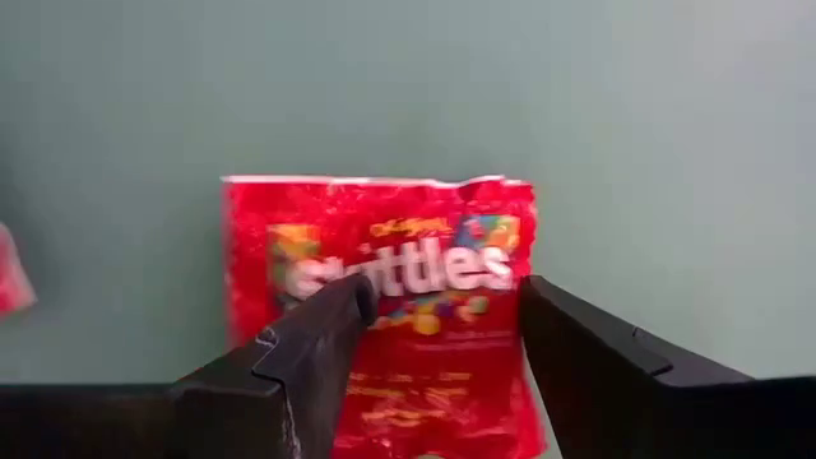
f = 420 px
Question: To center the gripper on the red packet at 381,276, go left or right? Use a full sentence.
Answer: The side of the gripper that the red packet at 381,276 is on is the left.

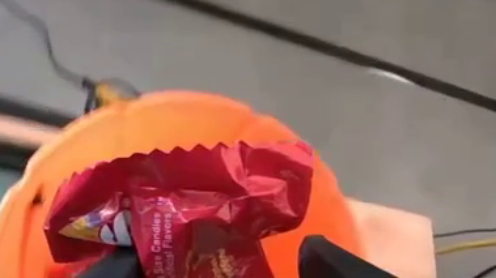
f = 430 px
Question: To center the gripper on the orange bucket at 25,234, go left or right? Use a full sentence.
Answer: The side of the gripper that the orange bucket at 25,234 is on is the left.

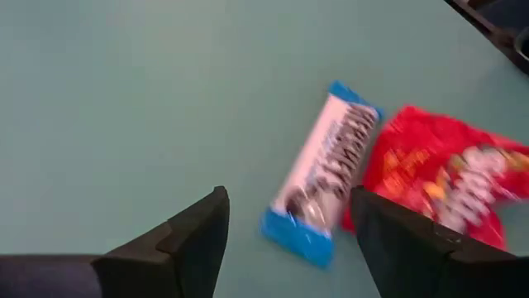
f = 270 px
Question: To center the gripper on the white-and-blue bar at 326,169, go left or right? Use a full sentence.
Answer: The side of the gripper that the white-and-blue bar at 326,169 is on is the right.

